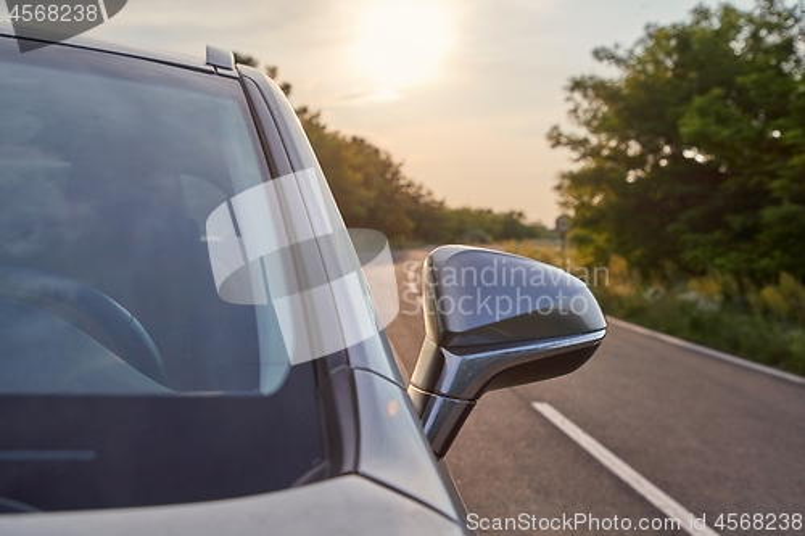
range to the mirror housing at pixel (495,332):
1.52 m
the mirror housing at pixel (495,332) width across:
0.25 m
